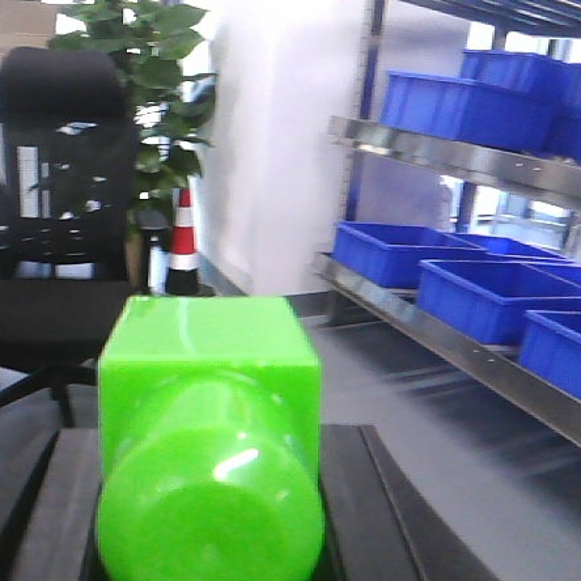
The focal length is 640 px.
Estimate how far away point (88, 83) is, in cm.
193.0
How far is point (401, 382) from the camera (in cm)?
229.7
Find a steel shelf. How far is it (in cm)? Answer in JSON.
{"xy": [474, 162], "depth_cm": 174.1}
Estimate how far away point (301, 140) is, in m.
2.440
